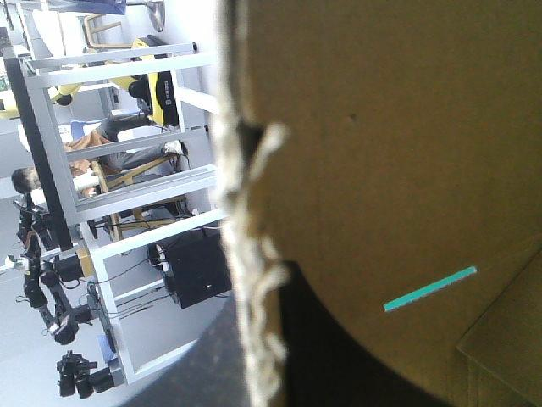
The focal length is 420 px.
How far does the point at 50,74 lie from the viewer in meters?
1.304

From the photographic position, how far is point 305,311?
8.8 cm

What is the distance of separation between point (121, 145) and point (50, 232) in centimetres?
74.1

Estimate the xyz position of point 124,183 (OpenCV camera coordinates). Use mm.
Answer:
(-893, 6, 2616)

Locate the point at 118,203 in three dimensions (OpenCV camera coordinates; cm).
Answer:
(-55.4, 8.0, 156.7)

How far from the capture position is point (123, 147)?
226.6 centimetres

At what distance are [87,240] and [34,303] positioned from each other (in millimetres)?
275

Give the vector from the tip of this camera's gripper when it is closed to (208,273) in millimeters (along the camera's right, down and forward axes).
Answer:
(-269, 383, 1788)

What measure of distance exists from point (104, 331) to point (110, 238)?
87.7cm

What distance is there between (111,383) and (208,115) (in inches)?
55.00

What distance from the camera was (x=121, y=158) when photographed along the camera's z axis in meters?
2.689

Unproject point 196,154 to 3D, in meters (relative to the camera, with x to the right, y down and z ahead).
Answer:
(-0.453, -0.176, 2.650)

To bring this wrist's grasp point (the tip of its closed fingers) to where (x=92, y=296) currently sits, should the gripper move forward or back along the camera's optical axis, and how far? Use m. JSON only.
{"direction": "forward", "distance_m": 1.569}

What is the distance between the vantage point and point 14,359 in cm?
204.3

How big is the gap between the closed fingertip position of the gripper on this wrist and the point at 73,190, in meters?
1.502

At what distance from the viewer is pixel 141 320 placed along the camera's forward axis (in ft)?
7.041

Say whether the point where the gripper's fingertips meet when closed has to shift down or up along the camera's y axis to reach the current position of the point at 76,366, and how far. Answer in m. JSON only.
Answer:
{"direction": "down", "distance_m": 0.703}

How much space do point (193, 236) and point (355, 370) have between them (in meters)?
1.866

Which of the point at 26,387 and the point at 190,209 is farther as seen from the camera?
the point at 190,209

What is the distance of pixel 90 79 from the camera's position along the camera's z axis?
1.362 m

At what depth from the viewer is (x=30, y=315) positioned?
7.567 feet

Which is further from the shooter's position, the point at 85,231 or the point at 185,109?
the point at 185,109

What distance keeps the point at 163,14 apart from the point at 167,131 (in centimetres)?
70.0

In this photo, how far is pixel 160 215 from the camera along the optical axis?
2816 millimetres
